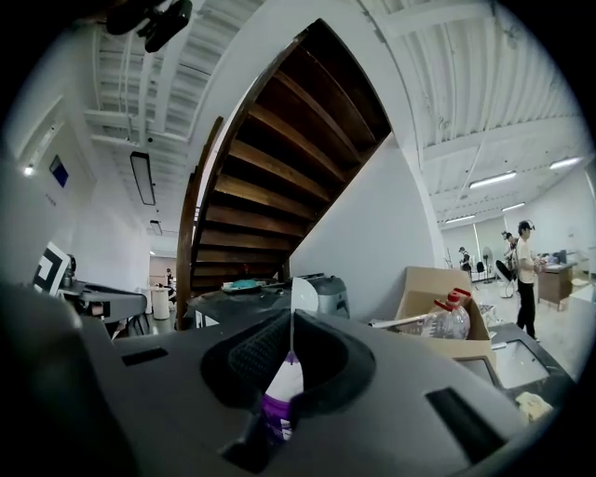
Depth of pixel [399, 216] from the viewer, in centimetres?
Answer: 111.3 cm or so.
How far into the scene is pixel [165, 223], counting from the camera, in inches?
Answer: 114.0 in from the camera.
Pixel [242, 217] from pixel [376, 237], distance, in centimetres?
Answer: 127.8 cm or so.
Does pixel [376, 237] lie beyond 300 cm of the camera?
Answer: no
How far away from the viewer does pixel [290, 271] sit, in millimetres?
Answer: It's about 1941 mm away.
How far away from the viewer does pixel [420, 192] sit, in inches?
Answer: I'd estimate 39.7 in.
